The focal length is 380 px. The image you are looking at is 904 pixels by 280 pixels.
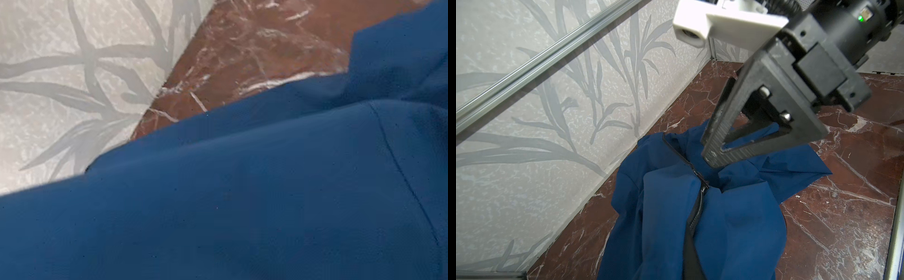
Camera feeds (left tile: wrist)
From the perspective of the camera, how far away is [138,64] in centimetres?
71.6

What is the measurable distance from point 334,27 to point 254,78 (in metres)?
0.111

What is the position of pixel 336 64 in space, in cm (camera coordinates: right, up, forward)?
(12.5, 8.4, 52.7)

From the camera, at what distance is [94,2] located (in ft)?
2.045

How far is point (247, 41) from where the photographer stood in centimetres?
63.1

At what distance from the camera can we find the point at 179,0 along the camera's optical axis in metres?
0.747

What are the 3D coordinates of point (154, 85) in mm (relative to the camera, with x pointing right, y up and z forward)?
(-143, 100, 752)

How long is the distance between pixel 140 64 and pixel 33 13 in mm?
222

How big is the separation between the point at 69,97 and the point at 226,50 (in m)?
0.276

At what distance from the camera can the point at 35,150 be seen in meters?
0.602

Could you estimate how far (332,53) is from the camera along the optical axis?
0.541 metres

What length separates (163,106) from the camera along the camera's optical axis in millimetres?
654

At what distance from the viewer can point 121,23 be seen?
66.9cm

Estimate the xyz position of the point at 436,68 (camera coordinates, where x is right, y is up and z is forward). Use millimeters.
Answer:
(167, 54, 386)

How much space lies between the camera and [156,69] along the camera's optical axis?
74.8cm
